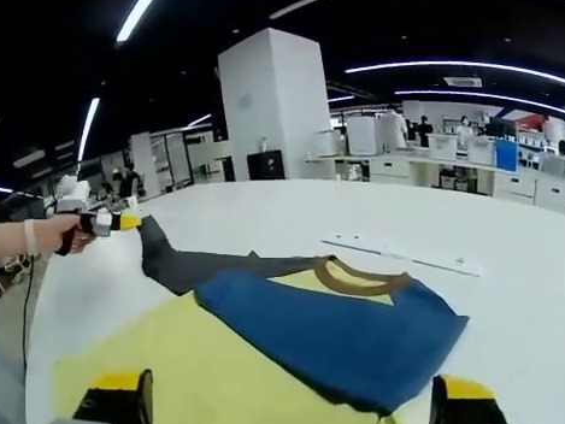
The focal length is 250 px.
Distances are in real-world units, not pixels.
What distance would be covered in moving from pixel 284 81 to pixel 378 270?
9.619ft

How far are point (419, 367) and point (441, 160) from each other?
84.52 inches

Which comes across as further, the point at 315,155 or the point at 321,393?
the point at 315,155

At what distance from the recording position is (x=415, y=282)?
0.285 m

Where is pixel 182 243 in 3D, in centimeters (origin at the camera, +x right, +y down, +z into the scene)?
(-24.6, 7.2, 58.8)

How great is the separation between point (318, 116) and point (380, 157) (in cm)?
133.6

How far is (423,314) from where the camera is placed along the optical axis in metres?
0.230

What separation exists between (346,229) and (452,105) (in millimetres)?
6662

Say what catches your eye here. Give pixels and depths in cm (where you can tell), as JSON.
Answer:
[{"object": "garment", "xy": [299, 347], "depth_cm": 21.7}, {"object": "thin white strip", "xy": [401, 251], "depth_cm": 39.3}, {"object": "white table", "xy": [540, 299]}]

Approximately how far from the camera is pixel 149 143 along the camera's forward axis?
17.444ft

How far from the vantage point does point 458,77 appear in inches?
163.64

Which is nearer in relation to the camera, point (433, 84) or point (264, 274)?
point (264, 274)

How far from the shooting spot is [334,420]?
132 millimetres

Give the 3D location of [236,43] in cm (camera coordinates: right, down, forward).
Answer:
(-60.9, -230.8, 285.0)

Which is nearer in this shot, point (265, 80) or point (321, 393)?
point (321, 393)

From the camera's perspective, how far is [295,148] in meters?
2.955

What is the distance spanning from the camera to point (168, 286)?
15.03 inches

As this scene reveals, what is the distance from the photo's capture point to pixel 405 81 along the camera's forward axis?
205.00 inches
